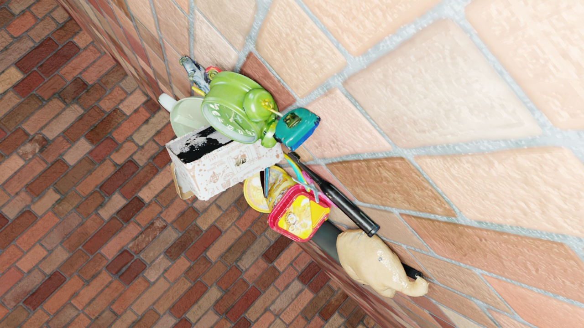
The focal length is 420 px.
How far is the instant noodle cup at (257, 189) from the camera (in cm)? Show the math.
Edge pixels: (281, 168), (249, 205)
True size parallel to the image plane ≈ 12.5 cm
Apparent size = sqrt((281 - 249)^2 + (205 - 168)^2) = 49 px
Distance = focal length * true size / apparent size = 420 * 12.5 / 49 = 107.1 cm
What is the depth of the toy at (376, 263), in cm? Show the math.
Edge pixels: (346, 230), (418, 296)
True size parallel to the image plane ≈ 18.8 cm
Apparent size = sqrt((418 - 346)^2 + (296 - 230)^2) = 98 px
Distance = focal length * true size / apparent size = 420 * 18.8 / 98 = 80.6 cm
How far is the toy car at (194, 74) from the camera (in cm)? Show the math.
Edge pixels: (184, 55), (206, 94)
True size parallel to the image plane ≈ 8.8 cm
Apparent size = sqrt((206 - 184)^2 + (94 - 55)^2) = 45 px
Distance = focal length * true size / apparent size = 420 * 8.8 / 45 = 82.1 cm
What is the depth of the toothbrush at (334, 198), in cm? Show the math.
Edge pixels: (289, 152), (375, 232)
True size parallel to the image plane ≈ 21.2 cm
Apparent size = sqrt((375 - 289)^2 + (232 - 152)^2) = 117 px
Distance = focal length * true size / apparent size = 420 * 21.2 / 117 = 76.1 cm
